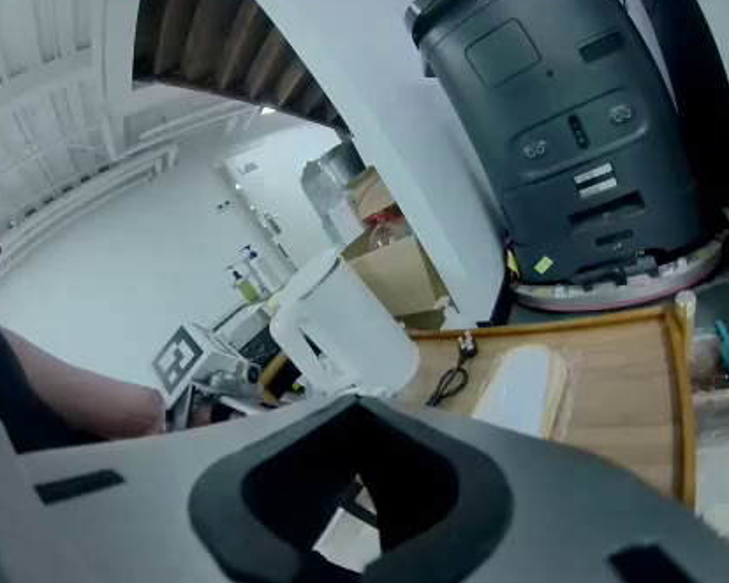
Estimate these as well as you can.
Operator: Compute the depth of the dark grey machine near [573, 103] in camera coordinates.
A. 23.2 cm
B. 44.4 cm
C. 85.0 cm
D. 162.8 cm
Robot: B. 44.4 cm
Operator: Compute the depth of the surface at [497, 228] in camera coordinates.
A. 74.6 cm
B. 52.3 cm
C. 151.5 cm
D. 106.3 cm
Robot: D. 106.3 cm
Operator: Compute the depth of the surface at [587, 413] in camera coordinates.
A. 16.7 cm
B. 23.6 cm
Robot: B. 23.6 cm
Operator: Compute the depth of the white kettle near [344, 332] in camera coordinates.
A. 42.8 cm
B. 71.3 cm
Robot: A. 42.8 cm
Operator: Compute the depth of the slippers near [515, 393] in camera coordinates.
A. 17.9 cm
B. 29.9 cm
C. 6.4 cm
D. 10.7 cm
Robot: B. 29.9 cm
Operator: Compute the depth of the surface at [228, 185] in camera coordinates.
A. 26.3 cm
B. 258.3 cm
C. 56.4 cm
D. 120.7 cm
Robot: B. 258.3 cm
